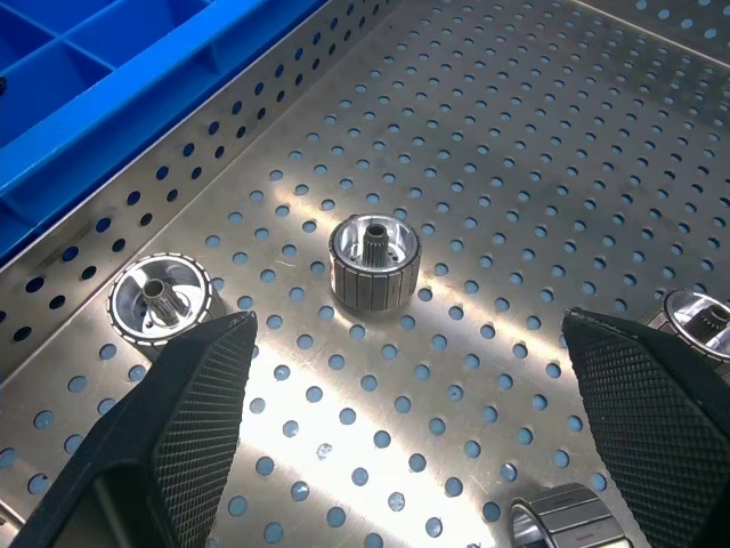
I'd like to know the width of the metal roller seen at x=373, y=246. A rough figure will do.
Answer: 4 centimetres
